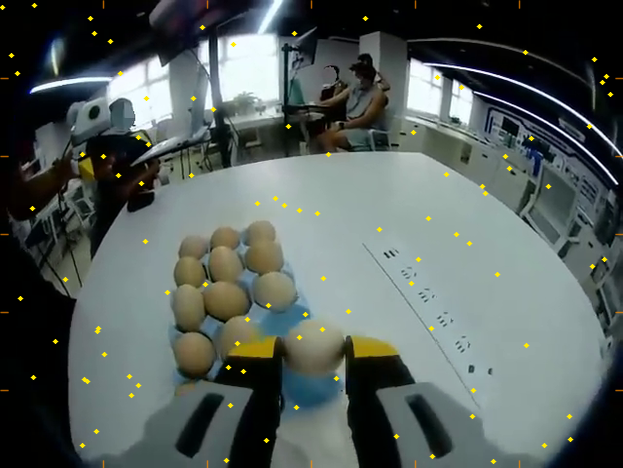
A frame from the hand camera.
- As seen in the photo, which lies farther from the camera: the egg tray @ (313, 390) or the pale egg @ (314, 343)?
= egg tray
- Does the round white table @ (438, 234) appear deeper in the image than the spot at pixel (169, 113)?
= No
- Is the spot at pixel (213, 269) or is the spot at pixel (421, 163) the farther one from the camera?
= spot at pixel (421, 163)
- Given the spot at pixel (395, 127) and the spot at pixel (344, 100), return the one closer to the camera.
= spot at pixel (344, 100)
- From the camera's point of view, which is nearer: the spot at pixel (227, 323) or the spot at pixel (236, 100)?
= spot at pixel (227, 323)
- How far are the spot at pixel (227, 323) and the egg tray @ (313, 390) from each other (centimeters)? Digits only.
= 8.9
